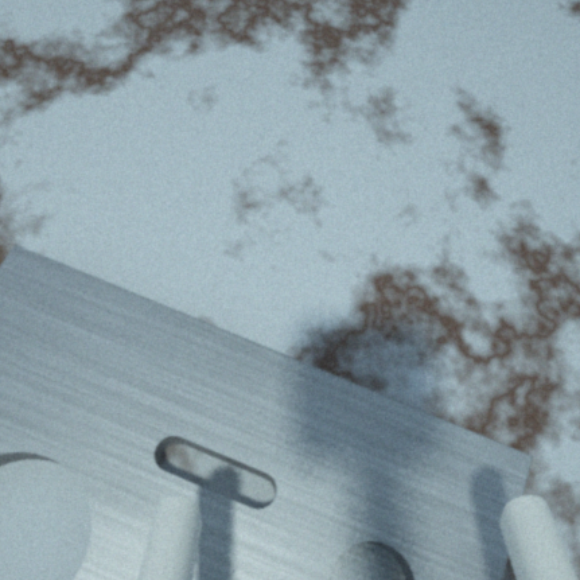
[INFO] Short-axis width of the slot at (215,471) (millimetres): 11
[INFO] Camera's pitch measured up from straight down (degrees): 26
